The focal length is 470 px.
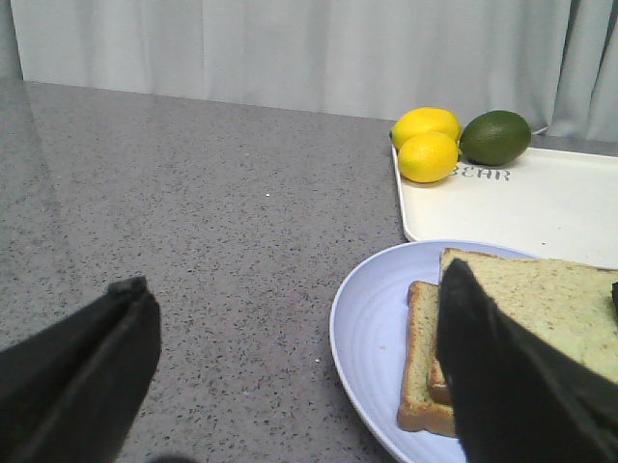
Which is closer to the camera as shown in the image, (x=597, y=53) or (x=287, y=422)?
(x=287, y=422)

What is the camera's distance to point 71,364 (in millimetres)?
73

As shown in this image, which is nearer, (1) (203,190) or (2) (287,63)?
(1) (203,190)

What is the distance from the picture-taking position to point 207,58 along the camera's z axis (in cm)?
70.4

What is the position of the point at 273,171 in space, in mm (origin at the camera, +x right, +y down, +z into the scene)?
(-42, -45, 548)

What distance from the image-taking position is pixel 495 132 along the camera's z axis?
0.562 m

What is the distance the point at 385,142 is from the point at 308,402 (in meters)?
0.429

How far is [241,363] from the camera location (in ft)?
1.006

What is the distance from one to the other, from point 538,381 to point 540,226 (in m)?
0.448

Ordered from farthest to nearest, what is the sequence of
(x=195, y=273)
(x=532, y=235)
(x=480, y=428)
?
1. (x=532, y=235)
2. (x=195, y=273)
3. (x=480, y=428)

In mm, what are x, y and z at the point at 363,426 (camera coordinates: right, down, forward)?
(31, 125, 275)

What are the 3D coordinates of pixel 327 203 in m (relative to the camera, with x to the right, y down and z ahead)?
(0.019, -0.007, 0.493)

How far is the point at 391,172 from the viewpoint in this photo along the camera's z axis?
22.27 inches

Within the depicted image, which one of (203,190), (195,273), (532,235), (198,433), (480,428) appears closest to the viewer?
(480,428)

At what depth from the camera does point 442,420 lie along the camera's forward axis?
26.6cm

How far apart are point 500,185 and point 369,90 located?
0.259 meters

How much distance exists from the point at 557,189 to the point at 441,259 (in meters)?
0.265

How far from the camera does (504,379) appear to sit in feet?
0.275

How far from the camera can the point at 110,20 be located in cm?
69.3

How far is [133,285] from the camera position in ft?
0.307

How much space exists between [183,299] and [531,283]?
9.64 inches

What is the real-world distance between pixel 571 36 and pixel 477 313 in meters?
0.691
